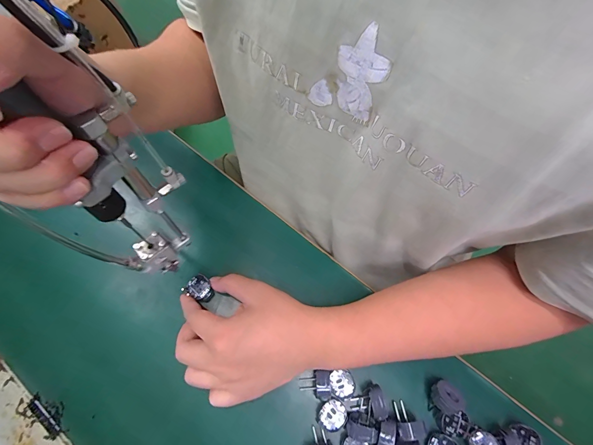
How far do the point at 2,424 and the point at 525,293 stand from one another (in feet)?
1.63

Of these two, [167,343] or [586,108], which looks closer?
[586,108]

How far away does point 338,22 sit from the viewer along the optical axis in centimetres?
19.0

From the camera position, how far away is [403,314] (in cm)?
28.2

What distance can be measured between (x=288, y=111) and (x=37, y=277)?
34.9 cm

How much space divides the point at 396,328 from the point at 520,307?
0.384 feet

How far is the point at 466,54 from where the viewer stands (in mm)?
158

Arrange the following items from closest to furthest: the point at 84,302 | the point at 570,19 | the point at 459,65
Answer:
1. the point at 570,19
2. the point at 459,65
3. the point at 84,302

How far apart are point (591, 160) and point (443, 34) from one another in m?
0.10

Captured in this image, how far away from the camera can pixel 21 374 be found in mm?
300

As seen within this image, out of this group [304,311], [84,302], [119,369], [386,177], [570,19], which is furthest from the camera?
[84,302]

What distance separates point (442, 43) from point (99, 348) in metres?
0.40

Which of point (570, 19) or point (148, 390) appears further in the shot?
point (148, 390)

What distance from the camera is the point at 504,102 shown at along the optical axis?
16.0cm

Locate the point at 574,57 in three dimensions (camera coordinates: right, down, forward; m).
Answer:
(0.124, -0.074, 0.137)

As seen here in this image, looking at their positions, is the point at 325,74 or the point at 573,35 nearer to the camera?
the point at 573,35

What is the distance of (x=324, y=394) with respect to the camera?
29.1cm

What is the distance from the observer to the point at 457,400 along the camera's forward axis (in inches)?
11.36

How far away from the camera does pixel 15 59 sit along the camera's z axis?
0.385 feet

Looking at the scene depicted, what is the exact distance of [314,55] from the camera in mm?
213

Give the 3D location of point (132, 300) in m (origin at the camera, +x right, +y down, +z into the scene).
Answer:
(-0.188, 0.089, 0.352)

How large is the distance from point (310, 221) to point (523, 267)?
0.687 feet

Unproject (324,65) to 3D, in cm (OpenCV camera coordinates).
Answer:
(1.9, -10.9, 21.4)
